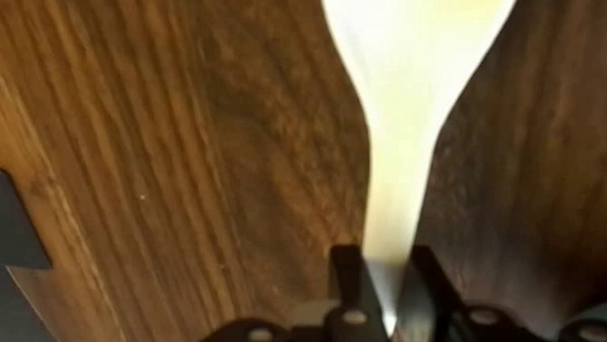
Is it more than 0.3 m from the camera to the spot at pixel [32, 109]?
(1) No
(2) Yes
1
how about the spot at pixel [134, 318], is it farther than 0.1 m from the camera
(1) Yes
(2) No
1
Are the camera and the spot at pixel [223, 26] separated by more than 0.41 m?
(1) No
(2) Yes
1
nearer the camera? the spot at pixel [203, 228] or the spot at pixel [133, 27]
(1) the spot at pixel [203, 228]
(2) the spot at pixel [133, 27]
2
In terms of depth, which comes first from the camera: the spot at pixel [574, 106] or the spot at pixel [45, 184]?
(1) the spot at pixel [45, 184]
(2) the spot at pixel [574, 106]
2
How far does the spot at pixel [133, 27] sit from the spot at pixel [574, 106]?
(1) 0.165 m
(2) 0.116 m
2
